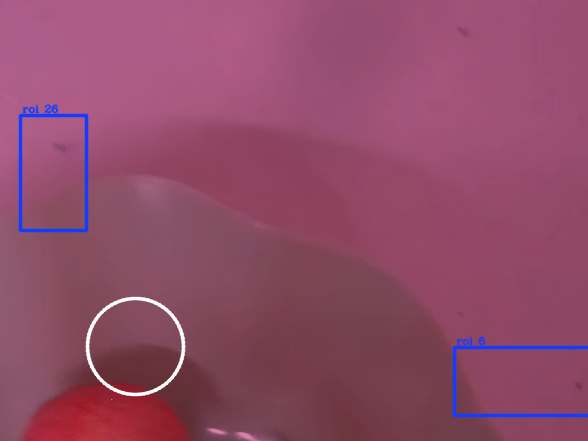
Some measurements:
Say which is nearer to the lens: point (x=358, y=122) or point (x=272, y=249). point (x=272, y=249)
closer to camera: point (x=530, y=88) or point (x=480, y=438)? point (x=480, y=438)
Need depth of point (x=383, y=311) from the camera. 167 mm
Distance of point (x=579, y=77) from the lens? 257 mm
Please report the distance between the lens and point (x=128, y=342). 186 mm
